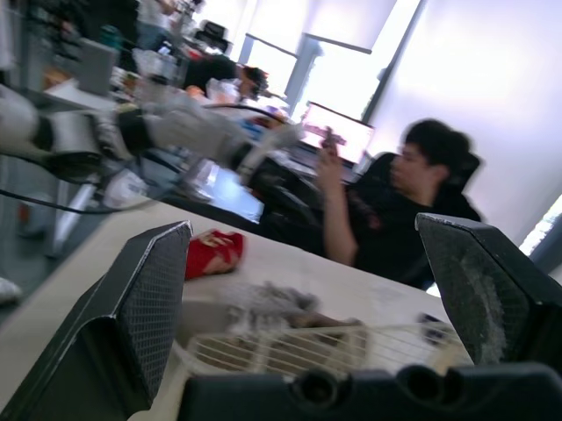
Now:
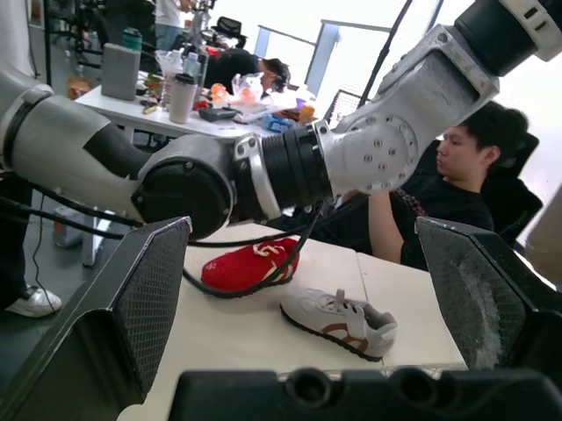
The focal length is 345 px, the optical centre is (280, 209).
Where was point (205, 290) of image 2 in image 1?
hidden
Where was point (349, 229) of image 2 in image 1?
[305, 233]
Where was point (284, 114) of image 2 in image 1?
[255, 120]
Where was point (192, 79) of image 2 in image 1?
[166, 80]
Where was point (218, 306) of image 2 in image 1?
hidden
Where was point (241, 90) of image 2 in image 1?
[216, 94]
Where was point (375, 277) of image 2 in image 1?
[319, 276]
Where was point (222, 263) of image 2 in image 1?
hidden
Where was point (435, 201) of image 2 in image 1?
[386, 211]
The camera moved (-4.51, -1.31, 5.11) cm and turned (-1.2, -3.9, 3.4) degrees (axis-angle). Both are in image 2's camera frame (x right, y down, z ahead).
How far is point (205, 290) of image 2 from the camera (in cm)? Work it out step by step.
Same point in image 1: hidden, so can't triangulate
Depth ≈ 49.1 cm
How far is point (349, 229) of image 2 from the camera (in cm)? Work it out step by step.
Same point in image 1: (305, 233)
Lens distortion: small
Without the rotation = (305, 233) rotated by (1.2, 3.9, -3.4) degrees = (330, 224)
Disparity in x = 330 - 349 = -19 px
Pixels from centre = 330 - 280 = 50 px
Depth = (focal length × move right - pixels from centre × move ahead) / disparity = (345 × (-4.51) - 50 × 5.11) / (-19) = (-1555.95 - 255.5) / (-19) = -1811.45 / (-19) = 95.3 cm
